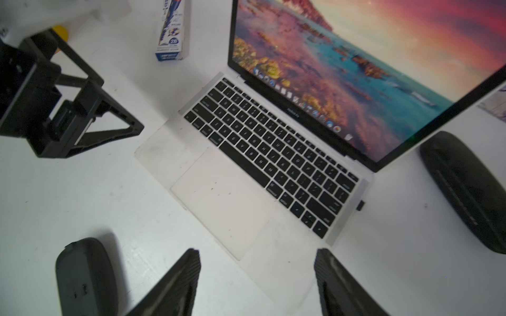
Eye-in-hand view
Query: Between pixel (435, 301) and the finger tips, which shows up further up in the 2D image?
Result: the finger tips
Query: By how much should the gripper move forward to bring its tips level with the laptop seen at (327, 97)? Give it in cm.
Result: 19.2
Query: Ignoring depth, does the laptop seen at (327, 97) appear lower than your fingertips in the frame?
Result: no
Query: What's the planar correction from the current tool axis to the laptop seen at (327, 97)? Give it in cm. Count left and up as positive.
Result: (-9.8, 4.7)
